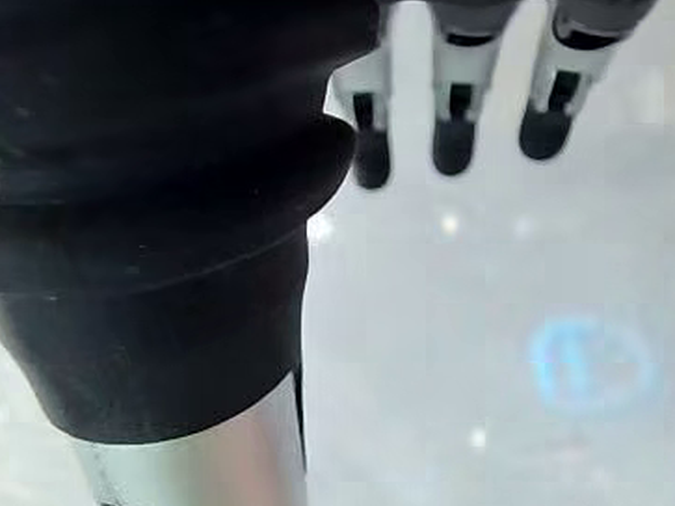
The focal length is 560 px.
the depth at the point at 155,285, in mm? 56 mm
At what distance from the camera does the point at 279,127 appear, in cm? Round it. 6 cm
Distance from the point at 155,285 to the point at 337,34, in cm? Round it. 3 cm
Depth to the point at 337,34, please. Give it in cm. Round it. 6 cm
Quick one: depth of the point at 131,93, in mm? 48 mm
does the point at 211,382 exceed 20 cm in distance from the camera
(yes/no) no
